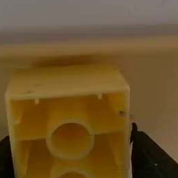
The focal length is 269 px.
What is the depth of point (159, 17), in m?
0.093
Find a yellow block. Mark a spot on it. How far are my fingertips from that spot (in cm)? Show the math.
Where the fingertips would meet: at (75, 148), depth ≈ 9.5 cm
Yellow block: at (70, 102), depth ≈ 7.3 cm
Ahead = object depth - fingertip depth = 7.3 - 9.5 = -2.2 cm
Right of the fingertips ≈ -0.2 cm
Down from the fingertips ≈ -2.1 cm
Total distance = √(ahead² + right² + down²) = √((-2.2)² + (-0.2)² + (-2.1)²) = 3.0 cm
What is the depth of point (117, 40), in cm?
9.3
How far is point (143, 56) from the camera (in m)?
0.094
